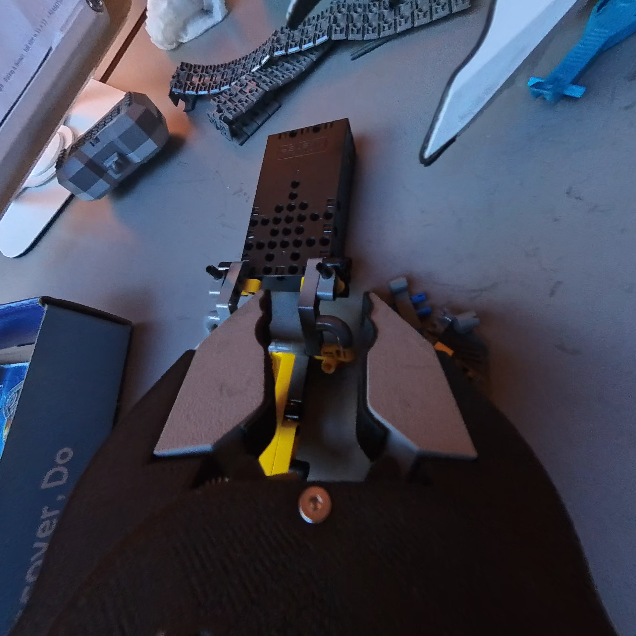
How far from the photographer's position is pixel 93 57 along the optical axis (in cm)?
23.5

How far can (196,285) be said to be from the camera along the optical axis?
199 mm

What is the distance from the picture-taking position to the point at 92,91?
33.0cm

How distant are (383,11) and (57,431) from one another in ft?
1.18

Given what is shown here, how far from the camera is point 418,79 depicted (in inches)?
7.28

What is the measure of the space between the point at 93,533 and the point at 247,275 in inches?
4.68

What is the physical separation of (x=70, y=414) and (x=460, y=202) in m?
0.26

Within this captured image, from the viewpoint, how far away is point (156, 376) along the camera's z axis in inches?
7.40

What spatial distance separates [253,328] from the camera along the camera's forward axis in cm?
10.2

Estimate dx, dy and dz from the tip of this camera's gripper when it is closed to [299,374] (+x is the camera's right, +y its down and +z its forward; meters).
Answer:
(-0.009, 0.044, -0.017)

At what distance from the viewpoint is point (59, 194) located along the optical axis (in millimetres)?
291

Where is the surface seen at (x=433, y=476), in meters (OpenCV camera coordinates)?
(0.025, 0.035, 0.058)

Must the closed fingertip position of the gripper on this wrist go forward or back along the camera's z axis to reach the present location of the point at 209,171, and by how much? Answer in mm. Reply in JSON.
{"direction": "forward", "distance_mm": 78}

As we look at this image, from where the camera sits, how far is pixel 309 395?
15.0 centimetres

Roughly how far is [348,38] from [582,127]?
6.68 inches

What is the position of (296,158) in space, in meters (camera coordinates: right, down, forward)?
(-0.013, -0.100, 0.167)

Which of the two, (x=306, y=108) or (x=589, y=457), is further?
(x=306, y=108)

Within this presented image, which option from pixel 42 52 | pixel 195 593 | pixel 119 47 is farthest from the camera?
pixel 119 47

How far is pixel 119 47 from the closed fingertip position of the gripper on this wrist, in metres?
0.48

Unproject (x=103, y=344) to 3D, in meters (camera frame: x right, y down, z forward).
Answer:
(-0.147, 0.018, 0.183)

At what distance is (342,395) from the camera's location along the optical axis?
14.4 centimetres

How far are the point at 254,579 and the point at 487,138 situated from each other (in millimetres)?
216

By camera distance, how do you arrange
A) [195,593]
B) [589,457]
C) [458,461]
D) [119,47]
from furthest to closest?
[119,47] → [589,457] → [458,461] → [195,593]

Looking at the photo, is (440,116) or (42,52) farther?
(42,52)

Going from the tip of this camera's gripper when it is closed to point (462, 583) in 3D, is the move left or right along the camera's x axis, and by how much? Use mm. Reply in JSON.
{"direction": "right", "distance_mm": 23}

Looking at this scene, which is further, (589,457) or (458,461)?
(589,457)

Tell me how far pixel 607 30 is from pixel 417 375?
0.714 ft
